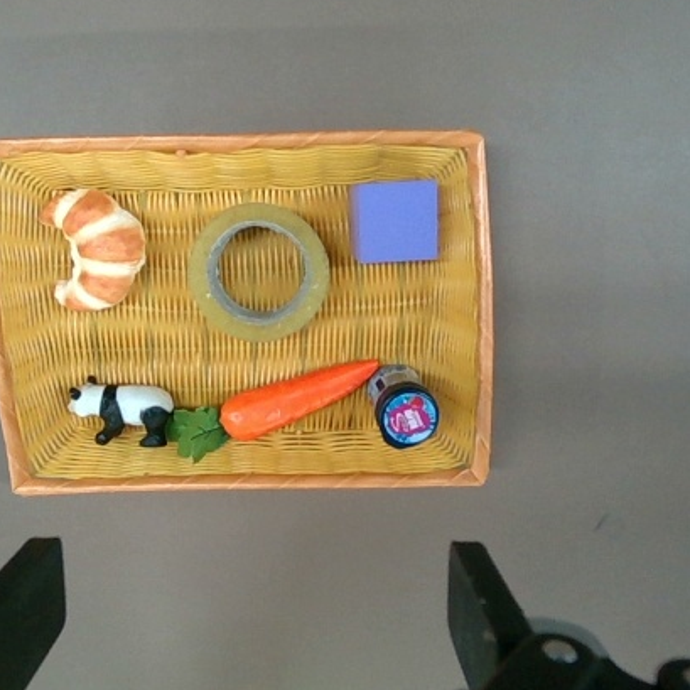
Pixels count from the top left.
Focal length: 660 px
From the end effector fingertips to the croissant it is 401 mm.
From the end effector fingertips to the tape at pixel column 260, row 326 it is 371 mm.
From the end effector fingertips to the basket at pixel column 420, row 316 it is 434 mm.
